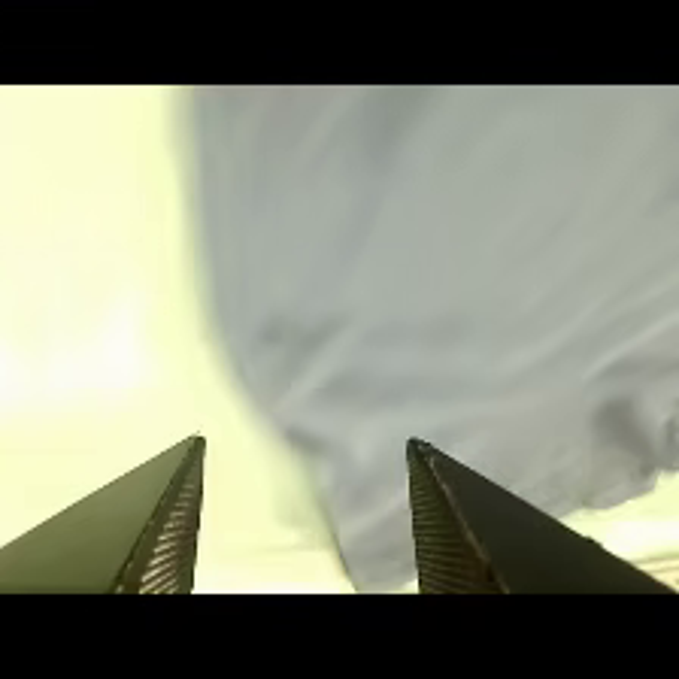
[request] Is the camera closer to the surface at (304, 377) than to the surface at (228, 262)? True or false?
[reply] false
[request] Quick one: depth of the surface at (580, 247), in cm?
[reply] 27.1
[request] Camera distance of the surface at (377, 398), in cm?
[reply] 29.7
